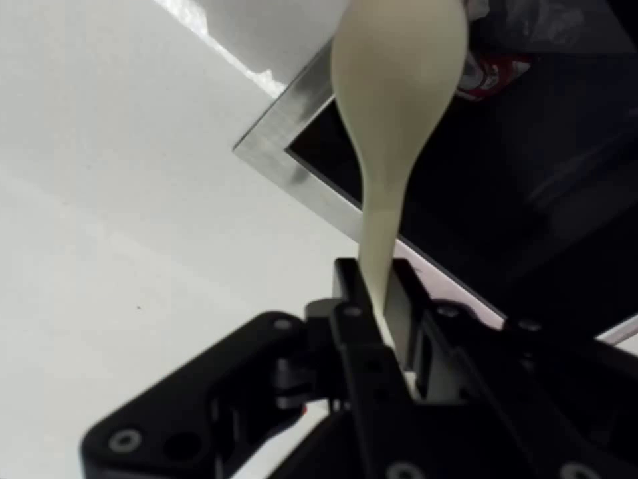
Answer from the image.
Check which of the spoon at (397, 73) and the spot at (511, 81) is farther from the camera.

The spot at (511, 81) is farther.

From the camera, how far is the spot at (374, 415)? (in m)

Maybe 0.083 meters.

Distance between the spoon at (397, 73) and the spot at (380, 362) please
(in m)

Close to 0.092 meters.

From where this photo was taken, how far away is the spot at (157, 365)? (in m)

It's roughly 0.309 meters from the lens.

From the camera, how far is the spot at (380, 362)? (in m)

Maybe 0.100 meters.

